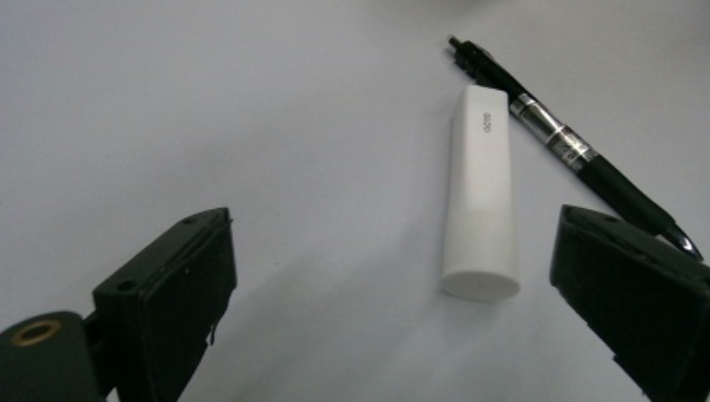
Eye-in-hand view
<question>Depth estimate for the tube seen at (x=481, y=201), please. Tell me briefly.</question>
<answer>Estimated at 125 mm.</answer>
<question>Say the depth of the pen seen at (x=578, y=151). Tell me briefly.</question>
<answer>159 mm.</answer>
<question>How wide should I open the fingers to get around the tube seen at (x=481, y=201)? Tell me briefly.</question>
<answer>Somewhere near 21 mm.</answer>
